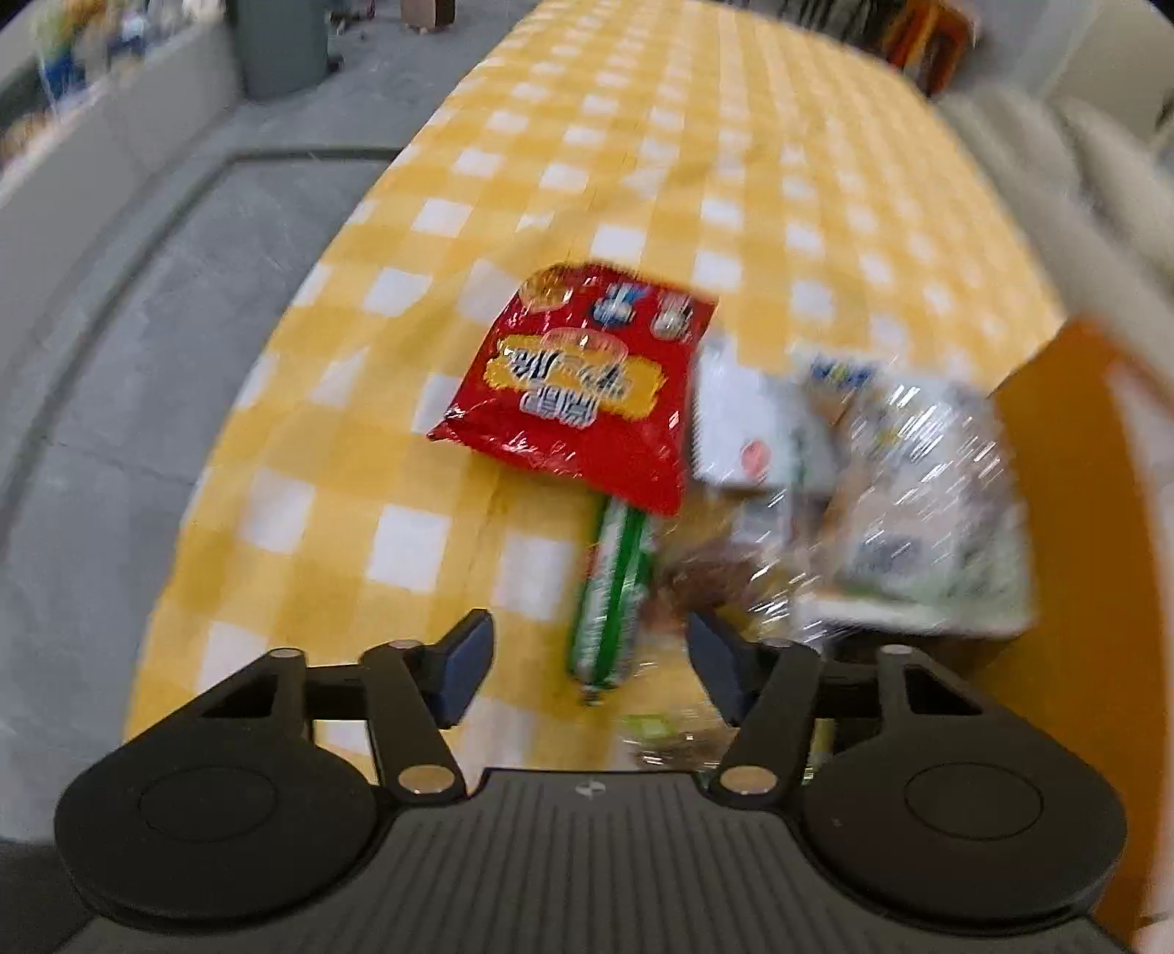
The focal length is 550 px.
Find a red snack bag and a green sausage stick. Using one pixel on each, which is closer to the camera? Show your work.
Red snack bag: at (580, 390), depth ≈ 19.9 cm
Green sausage stick: at (613, 588), depth ≈ 17.7 cm
Comparison: 17.7 < 19.9
Closer to the camera: green sausage stick
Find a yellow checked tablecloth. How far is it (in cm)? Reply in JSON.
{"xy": [412, 544], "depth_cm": 19.2}
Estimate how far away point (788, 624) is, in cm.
17.0
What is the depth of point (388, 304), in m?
0.24
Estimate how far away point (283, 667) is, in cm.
8.2
